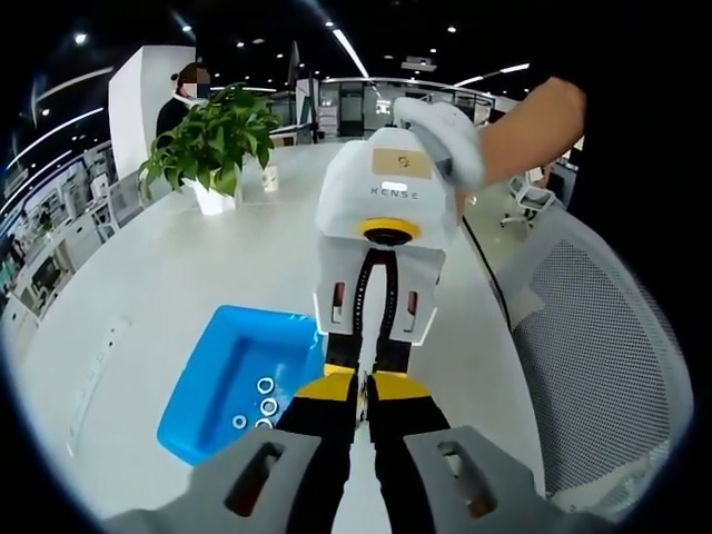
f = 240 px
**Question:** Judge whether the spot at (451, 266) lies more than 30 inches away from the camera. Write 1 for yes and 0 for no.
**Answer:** 0

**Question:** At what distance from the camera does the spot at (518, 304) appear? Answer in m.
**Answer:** Around 0.294 meters

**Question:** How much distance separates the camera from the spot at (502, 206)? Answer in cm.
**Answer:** Around 265.7 centimeters

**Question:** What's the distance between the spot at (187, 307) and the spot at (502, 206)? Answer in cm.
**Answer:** Around 332.9 centimeters

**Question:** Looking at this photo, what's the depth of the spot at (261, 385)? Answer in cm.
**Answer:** Around 20.3 centimeters

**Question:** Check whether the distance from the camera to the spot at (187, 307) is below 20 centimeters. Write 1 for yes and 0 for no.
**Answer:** 0

